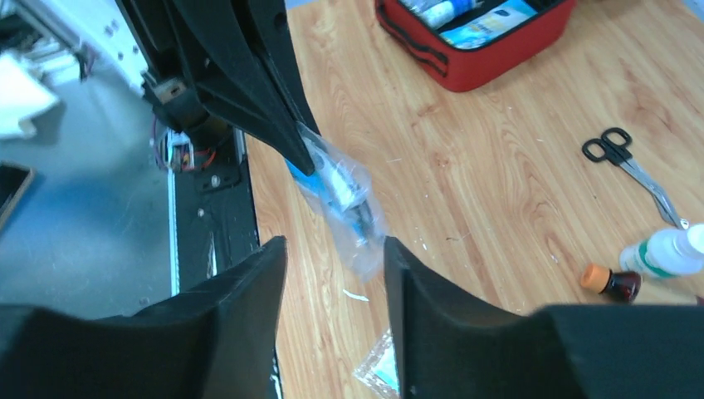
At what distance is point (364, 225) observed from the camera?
17.5cm

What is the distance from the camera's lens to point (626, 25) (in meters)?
0.537

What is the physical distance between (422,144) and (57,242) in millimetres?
576

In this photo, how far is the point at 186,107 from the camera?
0.458 metres

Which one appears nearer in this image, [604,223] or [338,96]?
[604,223]

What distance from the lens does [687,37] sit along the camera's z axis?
511 mm

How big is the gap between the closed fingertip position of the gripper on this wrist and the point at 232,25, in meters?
0.104

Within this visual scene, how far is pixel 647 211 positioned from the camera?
1.391 feet

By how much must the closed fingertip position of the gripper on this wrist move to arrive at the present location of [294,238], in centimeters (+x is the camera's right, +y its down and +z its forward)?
(-6.8, 3.7, 33.8)

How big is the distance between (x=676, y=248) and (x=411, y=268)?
36.9cm

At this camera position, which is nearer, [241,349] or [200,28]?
[241,349]

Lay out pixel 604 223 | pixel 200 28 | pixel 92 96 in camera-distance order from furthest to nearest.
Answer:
pixel 92 96 > pixel 604 223 > pixel 200 28

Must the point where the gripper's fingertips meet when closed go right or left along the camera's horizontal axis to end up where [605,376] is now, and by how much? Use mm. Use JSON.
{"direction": "right", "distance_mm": 27}

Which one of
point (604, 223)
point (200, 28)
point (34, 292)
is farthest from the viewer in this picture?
point (34, 292)

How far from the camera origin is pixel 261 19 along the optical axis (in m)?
0.163

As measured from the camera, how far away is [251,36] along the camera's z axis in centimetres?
16.9

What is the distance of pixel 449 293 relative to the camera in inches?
3.45

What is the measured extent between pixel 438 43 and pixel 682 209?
359mm

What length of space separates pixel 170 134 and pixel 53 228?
0.231 meters

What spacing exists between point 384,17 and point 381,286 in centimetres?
41.3

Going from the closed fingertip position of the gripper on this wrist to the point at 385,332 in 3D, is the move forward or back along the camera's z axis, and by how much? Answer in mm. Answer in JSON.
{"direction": "forward", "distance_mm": 269}

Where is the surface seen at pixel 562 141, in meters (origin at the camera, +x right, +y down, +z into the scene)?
(0.289, -0.075, 0.478)

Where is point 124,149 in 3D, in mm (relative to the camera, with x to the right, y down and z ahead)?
(-382, -82, 603)

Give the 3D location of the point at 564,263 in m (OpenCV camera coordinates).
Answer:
(0.254, 0.077, 0.417)

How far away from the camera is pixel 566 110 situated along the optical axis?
49.7 centimetres

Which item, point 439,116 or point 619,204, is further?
point 439,116

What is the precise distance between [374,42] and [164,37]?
0.506 meters
